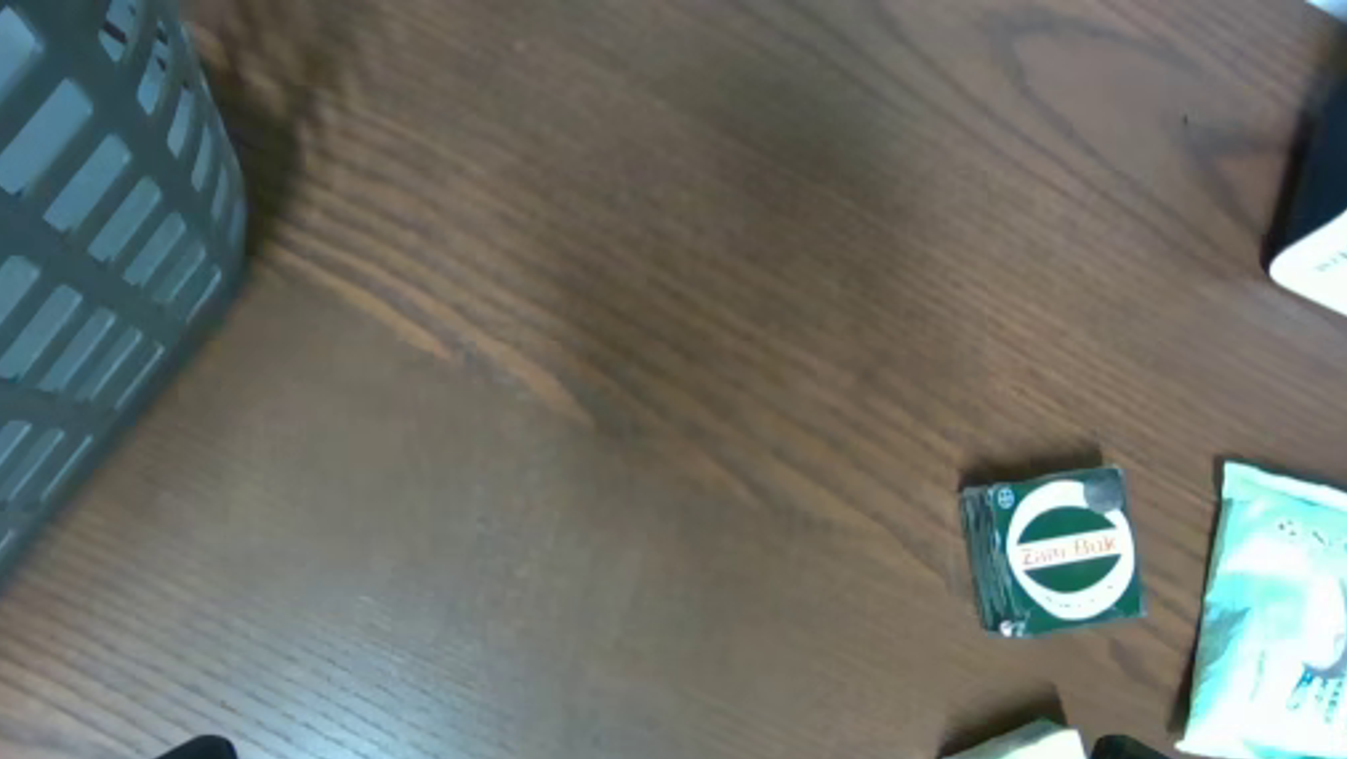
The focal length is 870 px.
Quick check: width of the green packet seen at (1052, 547), in metres?
Answer: 0.064 meters
How far is it from the grey slatted basket seen at (22, 185) over to the green packet seen at (1052, 547), in metres?
Answer: 0.348 meters
Tell me which of the green packet seen at (1052, 547) and the grey slatted basket seen at (22, 185) sits nearer to the lens.
Answer: the grey slatted basket
